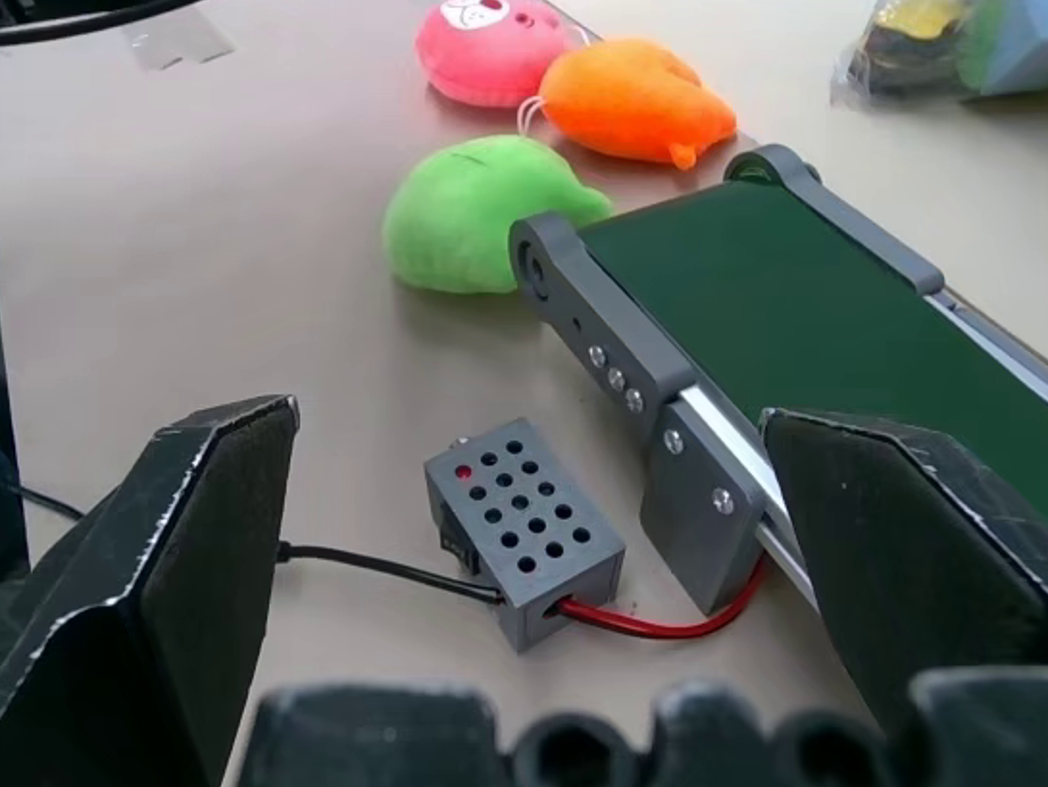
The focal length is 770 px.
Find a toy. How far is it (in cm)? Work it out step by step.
Location: (454, 210)
Edge pixels: (398, 278), (556, 156)
Apparent span = sqrt((556 - 398)**2 + (278 - 156)**2) = 200 px
Actual span ~ 8.9 cm
Distance = focal length * actual span / apparent span = 770 * 8.9 / 200 = 34.3 cm
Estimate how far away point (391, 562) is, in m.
0.241
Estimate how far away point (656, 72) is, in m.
0.395
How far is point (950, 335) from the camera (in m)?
0.242
